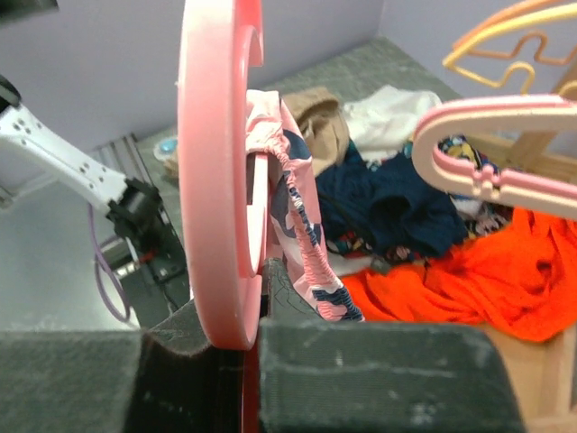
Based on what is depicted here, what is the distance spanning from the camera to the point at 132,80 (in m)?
0.80

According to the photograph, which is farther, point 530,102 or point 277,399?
point 530,102

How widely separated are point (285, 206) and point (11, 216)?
2.717ft

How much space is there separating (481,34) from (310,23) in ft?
2.21

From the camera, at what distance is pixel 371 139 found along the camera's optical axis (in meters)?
0.77

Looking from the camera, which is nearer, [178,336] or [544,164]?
[178,336]

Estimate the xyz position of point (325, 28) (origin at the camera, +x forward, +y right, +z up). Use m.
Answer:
(0.962, 0.091, 0.463)

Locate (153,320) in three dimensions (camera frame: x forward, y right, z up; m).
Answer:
(0.654, -0.229, -0.177)

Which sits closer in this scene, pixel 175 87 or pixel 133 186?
pixel 133 186

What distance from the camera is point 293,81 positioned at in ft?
3.19

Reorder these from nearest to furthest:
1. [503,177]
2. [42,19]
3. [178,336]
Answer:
[178,336]
[503,177]
[42,19]

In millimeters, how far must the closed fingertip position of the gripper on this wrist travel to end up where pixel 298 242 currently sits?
58

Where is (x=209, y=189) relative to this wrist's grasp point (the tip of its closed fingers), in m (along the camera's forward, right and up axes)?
(-0.093, 0.000, 0.022)

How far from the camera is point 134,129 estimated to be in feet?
2.91

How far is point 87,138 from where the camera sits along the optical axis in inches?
33.07

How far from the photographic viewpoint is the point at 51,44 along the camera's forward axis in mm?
668

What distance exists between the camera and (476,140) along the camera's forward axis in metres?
0.77

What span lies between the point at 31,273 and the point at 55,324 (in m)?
0.13

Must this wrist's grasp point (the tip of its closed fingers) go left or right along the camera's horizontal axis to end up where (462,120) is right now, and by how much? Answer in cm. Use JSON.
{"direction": "right", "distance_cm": 13.7}

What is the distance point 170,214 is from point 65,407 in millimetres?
782

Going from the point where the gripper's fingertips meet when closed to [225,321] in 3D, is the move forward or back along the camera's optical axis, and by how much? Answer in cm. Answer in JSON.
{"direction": "back", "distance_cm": 8.3}

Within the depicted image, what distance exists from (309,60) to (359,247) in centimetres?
56.9

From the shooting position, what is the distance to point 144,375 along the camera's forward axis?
33 mm

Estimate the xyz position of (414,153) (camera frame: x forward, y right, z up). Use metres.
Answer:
(0.329, 0.105, 0.052)

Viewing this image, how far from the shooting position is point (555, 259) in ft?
1.92

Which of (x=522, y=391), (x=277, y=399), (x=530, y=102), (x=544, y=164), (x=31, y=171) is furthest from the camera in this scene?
(x=31, y=171)

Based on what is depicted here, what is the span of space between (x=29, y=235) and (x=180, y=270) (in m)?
0.34
